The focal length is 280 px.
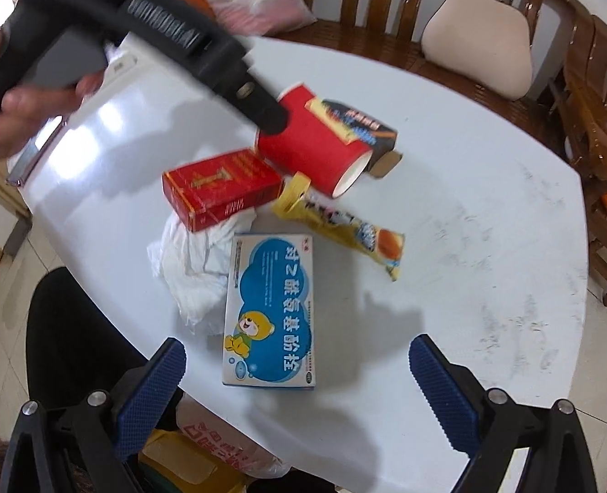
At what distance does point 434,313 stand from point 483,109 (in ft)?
1.073

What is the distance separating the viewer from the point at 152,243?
22.6cm

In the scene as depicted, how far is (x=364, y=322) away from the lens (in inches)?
7.78

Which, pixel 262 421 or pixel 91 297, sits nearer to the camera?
pixel 262 421

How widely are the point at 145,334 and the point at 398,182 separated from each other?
0.863ft

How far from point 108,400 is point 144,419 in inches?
0.57

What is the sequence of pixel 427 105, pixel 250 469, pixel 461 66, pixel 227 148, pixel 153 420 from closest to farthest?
pixel 153 420 → pixel 227 148 → pixel 427 105 → pixel 250 469 → pixel 461 66

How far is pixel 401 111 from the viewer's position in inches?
11.84

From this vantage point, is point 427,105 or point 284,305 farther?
point 427,105

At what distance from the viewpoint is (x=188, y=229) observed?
0.195 metres

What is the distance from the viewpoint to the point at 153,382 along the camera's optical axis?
78mm

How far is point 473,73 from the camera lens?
2.294 ft

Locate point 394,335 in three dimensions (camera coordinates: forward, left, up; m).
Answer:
(0.192, -0.068, -0.065)

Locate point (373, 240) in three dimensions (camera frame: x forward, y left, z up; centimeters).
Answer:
(19.7, -5.0, 0.5)

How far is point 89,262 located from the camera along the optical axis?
8.93 inches

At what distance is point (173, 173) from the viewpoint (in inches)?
7.96

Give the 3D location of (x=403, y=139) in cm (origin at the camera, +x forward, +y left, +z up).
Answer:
(27.9, -11.0, 11.9)

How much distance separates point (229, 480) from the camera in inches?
17.99

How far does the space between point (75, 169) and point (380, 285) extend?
0.417m

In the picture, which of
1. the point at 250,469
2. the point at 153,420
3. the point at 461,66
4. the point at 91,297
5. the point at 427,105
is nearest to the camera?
the point at 153,420

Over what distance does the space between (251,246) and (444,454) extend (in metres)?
0.221

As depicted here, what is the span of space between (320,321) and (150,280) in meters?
0.149

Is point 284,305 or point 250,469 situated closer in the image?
point 284,305
